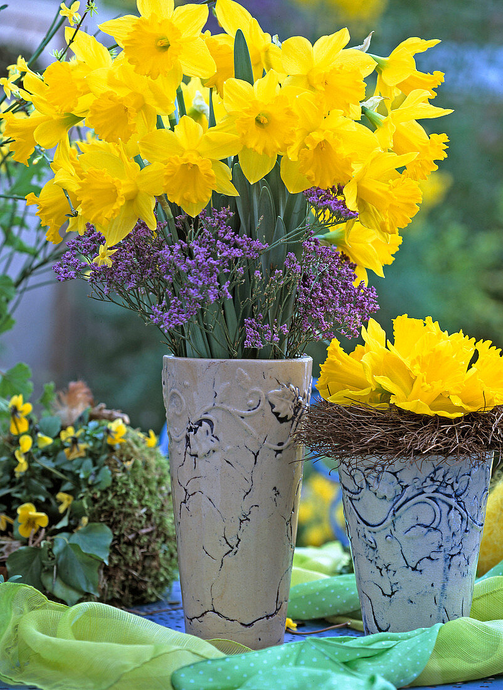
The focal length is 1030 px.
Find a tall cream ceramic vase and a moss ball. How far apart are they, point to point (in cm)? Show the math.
Tall cream ceramic vase: pixel (235, 490), depth ≈ 85.1 cm
Moss ball: pixel (137, 525), depth ≈ 101.1 cm
Gap in the image plane ≈ 11.4 cm
Depth gap = 101.1 - 85.1 = 16.0 cm
Straight-line distance = sqrt(gap in the image plane^2 + depth gap^2) = sqrt(11.4^2 + 16.0^2) = 19.6 cm
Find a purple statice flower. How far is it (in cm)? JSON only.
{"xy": [202, 268], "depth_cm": 82.0}
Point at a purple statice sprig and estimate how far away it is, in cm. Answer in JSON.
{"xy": [313, 302], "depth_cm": 87.1}
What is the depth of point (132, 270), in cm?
85.2
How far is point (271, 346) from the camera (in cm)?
87.2
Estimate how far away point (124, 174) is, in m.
0.816
